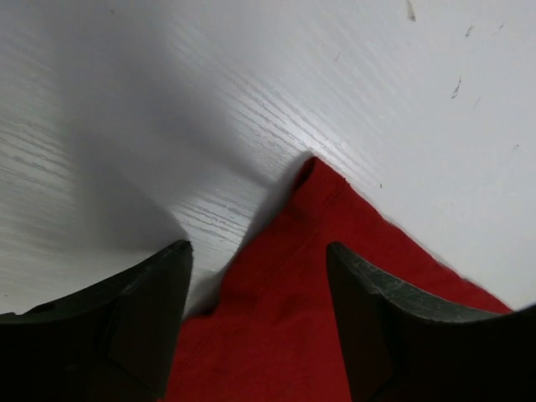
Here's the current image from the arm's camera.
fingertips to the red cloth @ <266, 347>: 9 centimetres
